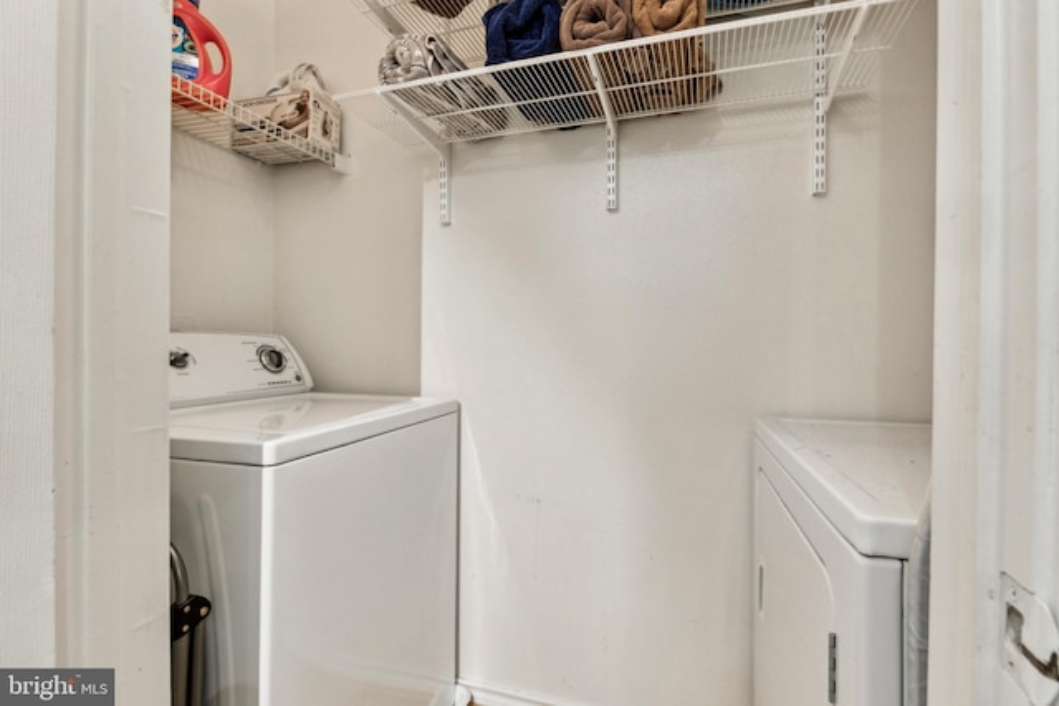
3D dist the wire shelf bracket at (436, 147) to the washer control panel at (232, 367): 66.0 centimeters
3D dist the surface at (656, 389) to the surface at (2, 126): 102.2 centimeters
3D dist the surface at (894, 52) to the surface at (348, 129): 126.0 centimeters
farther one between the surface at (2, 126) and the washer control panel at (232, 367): the washer control panel at (232, 367)
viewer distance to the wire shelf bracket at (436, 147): 123.7 centimeters
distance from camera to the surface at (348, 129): 151.5 centimeters
